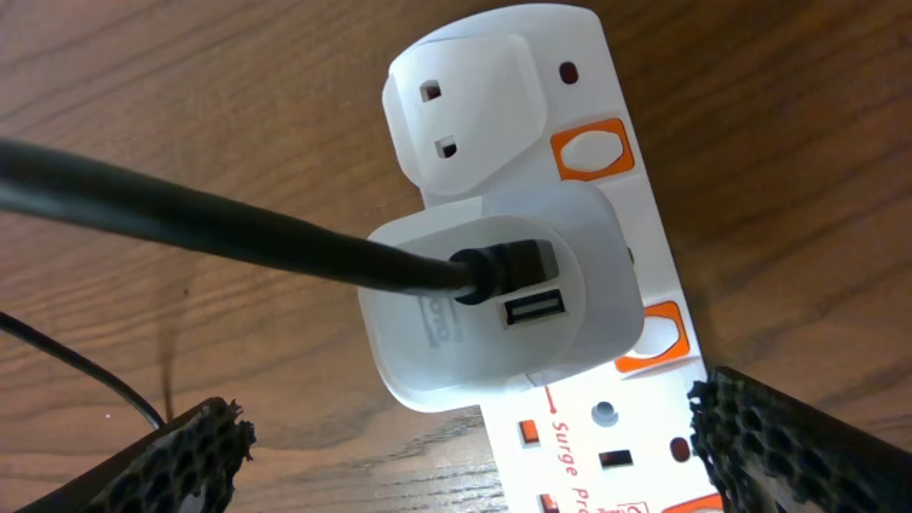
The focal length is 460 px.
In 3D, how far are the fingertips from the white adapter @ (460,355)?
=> ~18 millimeters
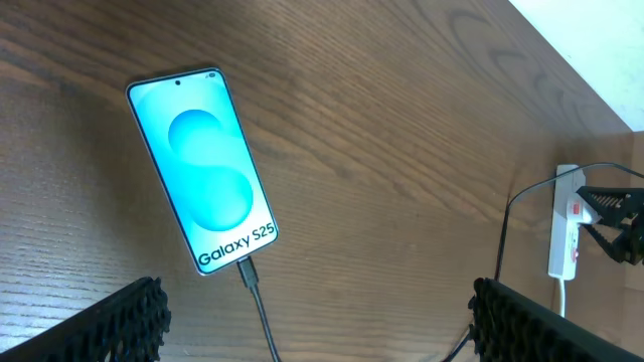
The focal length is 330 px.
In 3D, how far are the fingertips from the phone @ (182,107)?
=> ~194 millimeters
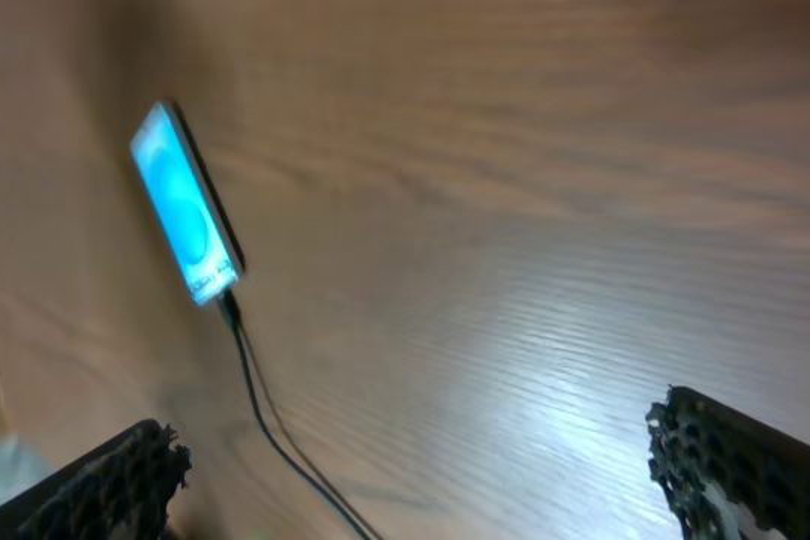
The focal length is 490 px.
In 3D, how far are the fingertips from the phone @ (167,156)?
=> ~349 millimeters
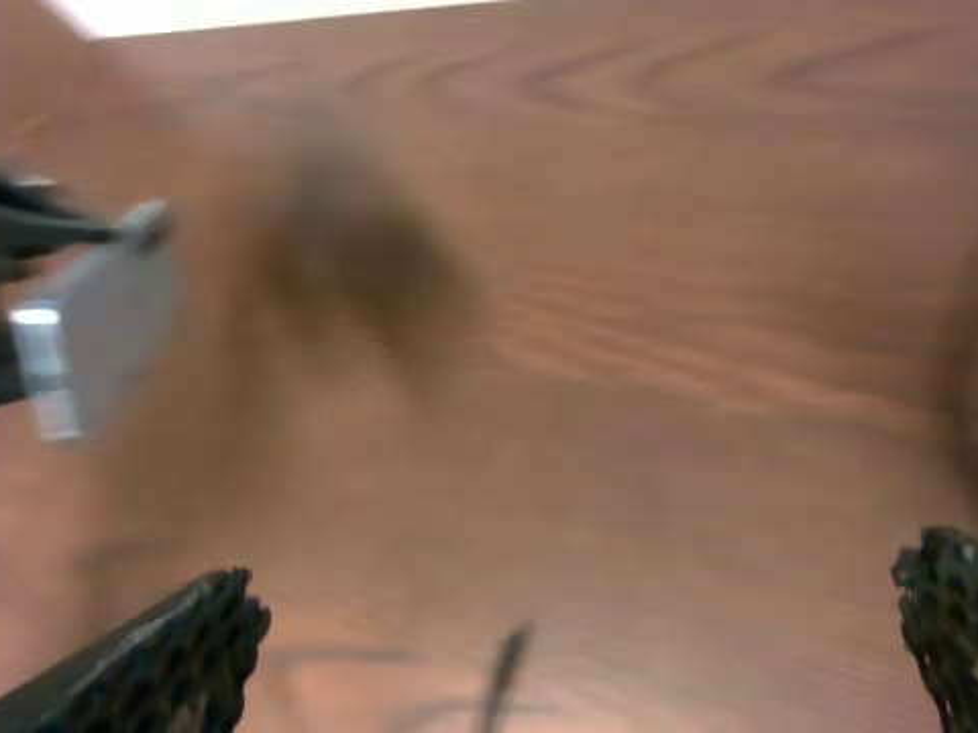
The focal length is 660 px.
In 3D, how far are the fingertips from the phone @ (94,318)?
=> ~284 millimeters
